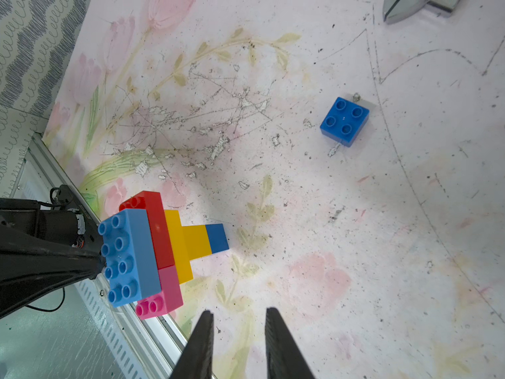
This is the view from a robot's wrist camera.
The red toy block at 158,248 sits 11.4 centimetres from the gripper's fingertips.
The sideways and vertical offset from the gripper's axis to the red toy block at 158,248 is 6.6 centimetres to the left and 3.3 centimetres down.
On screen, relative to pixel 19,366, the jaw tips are higher.
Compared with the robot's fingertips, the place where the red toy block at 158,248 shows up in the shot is higher.
